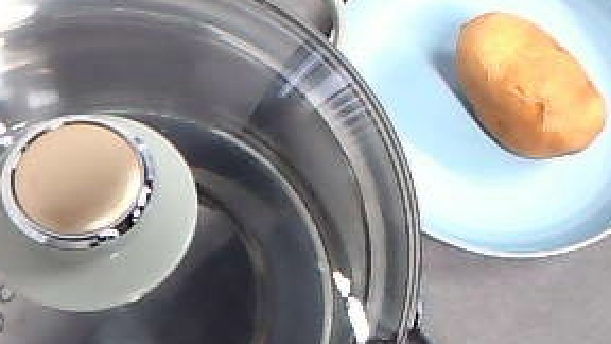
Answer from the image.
Input: Could you tell me how far apart the plate seen at (497, 202) and the potato seen at (531, 92) really are in m? Answer in JSON.
Output: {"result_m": 0.069}
Input: 0.1 m: is the potato seen at (531, 92) wider than that? Answer in JSON.
Output: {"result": false}
Input: real length of the potato seen at (531, 92) in m? Answer in JSON.
Output: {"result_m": 0.091}
Input: Depth-wise, the lid seen at (77, 219) or the plate seen at (497, 202): which comes first? Answer in JSON.
Output: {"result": "lid"}
Input: From where this photo was taken, how far away is the potato seen at (531, 92) in m? Answer in JSON.
Output: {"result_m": 0.503}
